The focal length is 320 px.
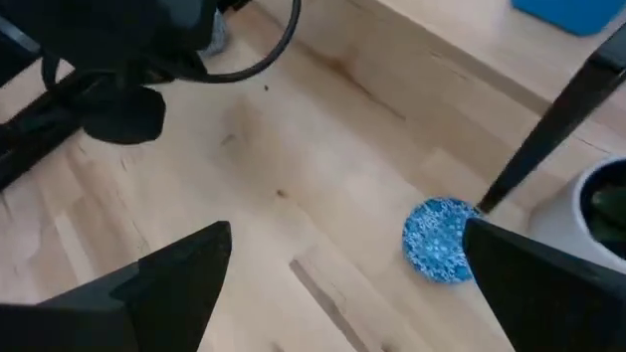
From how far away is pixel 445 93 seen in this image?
0.320 meters

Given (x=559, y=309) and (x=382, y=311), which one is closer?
(x=559, y=309)

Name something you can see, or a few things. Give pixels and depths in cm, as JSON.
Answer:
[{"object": "small blue bowl", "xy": [441, 240], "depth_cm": 22.9}, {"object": "shelf leg", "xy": [553, 126], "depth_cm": 14.4}]

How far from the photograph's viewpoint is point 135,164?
0.378 m

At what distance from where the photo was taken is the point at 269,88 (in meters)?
0.375

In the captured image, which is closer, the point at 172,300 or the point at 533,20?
the point at 172,300

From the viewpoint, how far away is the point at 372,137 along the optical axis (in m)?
0.320

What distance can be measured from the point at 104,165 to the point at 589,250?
46.7 cm

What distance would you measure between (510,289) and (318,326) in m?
0.210

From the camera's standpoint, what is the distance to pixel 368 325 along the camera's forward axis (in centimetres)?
25.7

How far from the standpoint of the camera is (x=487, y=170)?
0.282m

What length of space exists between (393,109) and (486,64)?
169 millimetres

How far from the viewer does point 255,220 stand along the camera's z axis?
1.033 ft

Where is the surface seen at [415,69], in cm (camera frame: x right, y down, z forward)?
(10.8, -11.3, 33.9)

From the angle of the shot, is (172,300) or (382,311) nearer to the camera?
(172,300)

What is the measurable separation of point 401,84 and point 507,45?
181 mm

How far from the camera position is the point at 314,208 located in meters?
0.306

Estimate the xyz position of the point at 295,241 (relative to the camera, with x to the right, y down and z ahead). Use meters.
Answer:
(-0.017, 0.060, 0.298)
